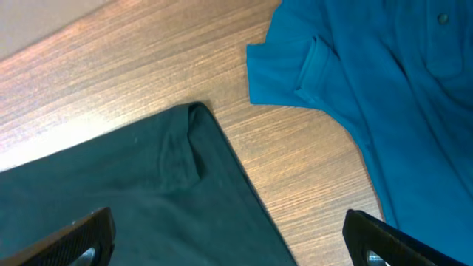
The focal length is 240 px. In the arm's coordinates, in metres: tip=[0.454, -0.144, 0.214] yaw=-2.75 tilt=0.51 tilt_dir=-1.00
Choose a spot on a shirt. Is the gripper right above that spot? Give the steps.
Shirt: pixel (158, 170)
Spot straight below the gripper: (252, 171)
Error right in the picture ≈ -0.130 m
Error up in the picture ≈ 0.001 m
Picture right, in the arm's axes = (cos(yaw), sin(yaw)) = (cos(-2.75), sin(-2.75)) = (-0.924, -0.382)
Picture up, in the arm's axes = (-sin(yaw), cos(yaw)) = (0.382, -0.924)
Move = error right · picture right + error up · picture up = -0.130 · (-0.924, -0.382) + 0.001 · (0.382, -0.924) = (0.121, 0.049) m
New position = tip + move = (0.454, -0.144) + (0.121, 0.049) = (0.575, -0.095) m
Length of the move = √(0.121² + 0.049²) = 0.131 m
Lined up (within 0.02 m)? 0.131 ≥ 0.02, so no
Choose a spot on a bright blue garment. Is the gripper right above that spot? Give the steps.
Bright blue garment: pixel (365, 60)
Spot straight below the gripper: (252, 171)
Error right in the picture ≈ 0.143 m
Error up in the picture ≈ 0.141 m
Picture right, in the arm's axes = (cos(yaw), sin(yaw)) = (cos(-2.75), sin(-2.75)) = (-0.924, -0.382)
Picture up, in the arm's axes = (-sin(yaw), cos(yaw)) = (0.382, -0.924)
Move = error right · picture right + error up · picture up = 0.143 · (-0.924, -0.382) + 0.141 · (0.382, -0.924) = (-0.078, -0.185) m
New position = tip + move = (0.454, -0.144) + (-0.078, -0.185) = (0.376, -0.329) m
Length of the move = √((-0.078)² + (-0.185)²) = 0.201 m
Lined up (within 0.02 m)? 0.201 ≥ 0.02, so no
